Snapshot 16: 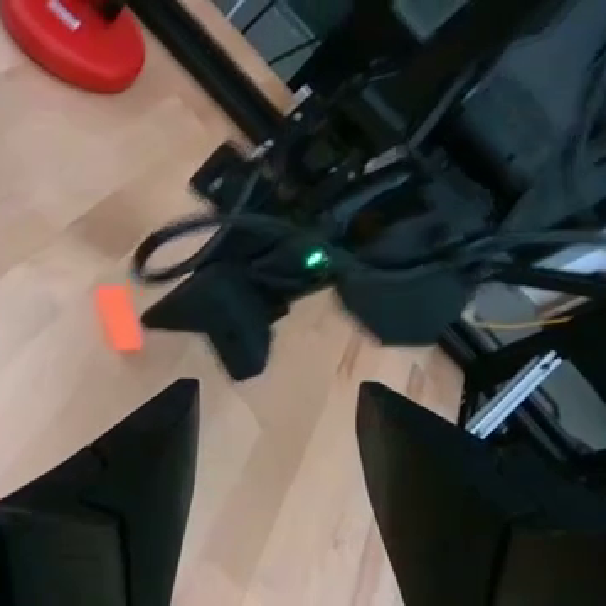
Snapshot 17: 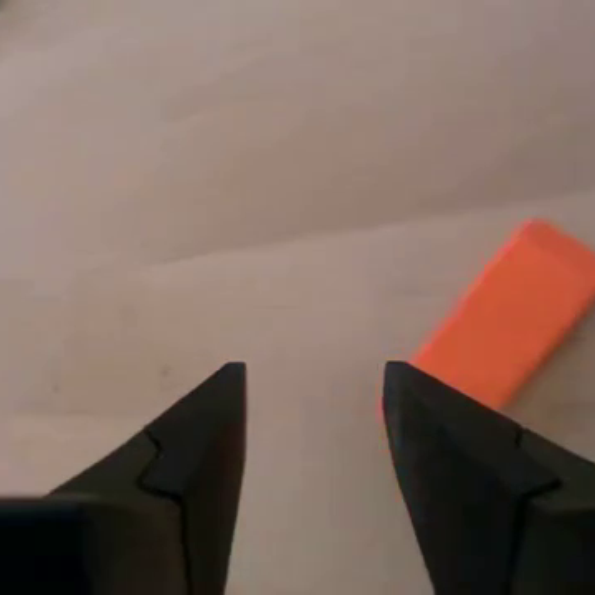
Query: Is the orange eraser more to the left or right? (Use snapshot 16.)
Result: Left
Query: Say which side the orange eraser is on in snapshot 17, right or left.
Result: Right
